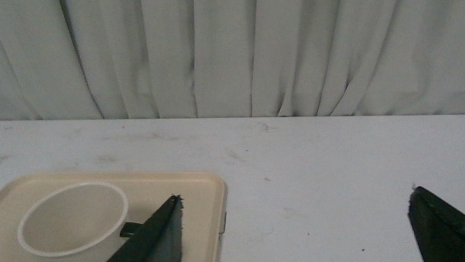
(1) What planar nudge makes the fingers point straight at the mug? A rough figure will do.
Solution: 20 cm left, 22 cm down
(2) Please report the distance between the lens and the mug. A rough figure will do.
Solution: 38 cm
